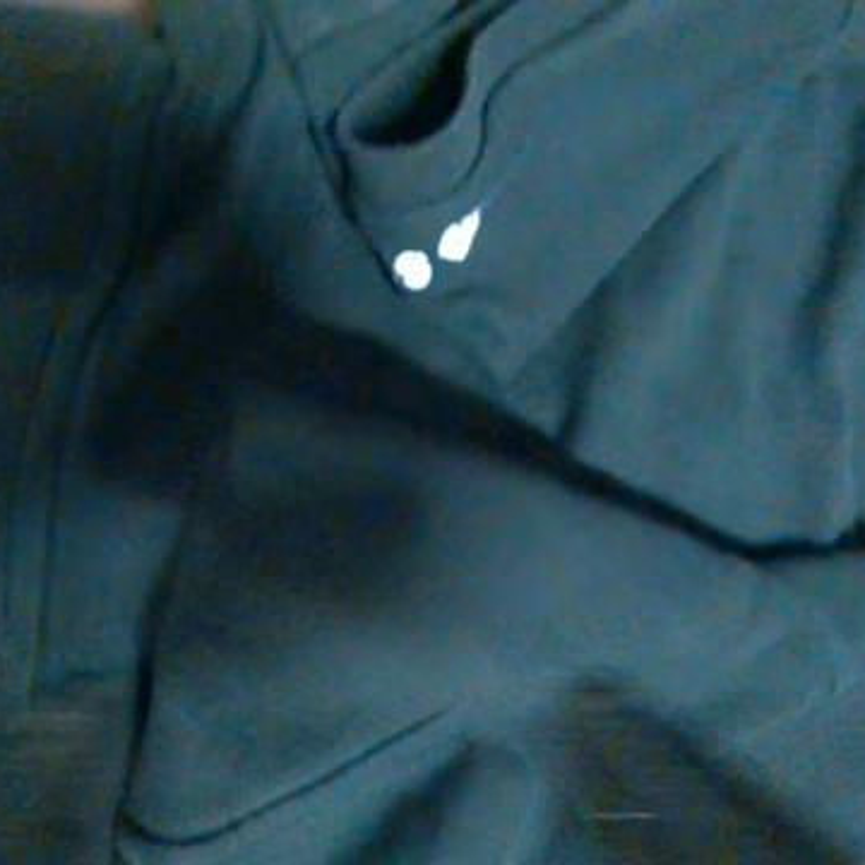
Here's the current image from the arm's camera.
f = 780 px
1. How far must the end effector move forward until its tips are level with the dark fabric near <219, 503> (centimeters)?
7.1 centimeters
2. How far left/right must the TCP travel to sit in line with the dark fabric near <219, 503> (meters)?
0.024 meters to the left
